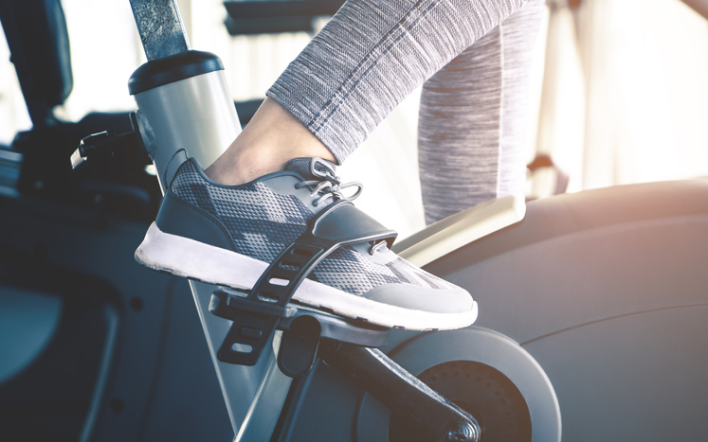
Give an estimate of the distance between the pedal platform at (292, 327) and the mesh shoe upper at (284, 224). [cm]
7.7 cm
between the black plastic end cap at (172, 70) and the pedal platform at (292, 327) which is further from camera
the black plastic end cap
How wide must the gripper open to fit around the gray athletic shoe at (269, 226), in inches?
4.2 in
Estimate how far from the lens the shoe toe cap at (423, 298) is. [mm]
407 mm
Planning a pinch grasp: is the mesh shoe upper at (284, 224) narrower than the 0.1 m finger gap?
yes
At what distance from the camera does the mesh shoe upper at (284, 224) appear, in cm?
41.8 cm
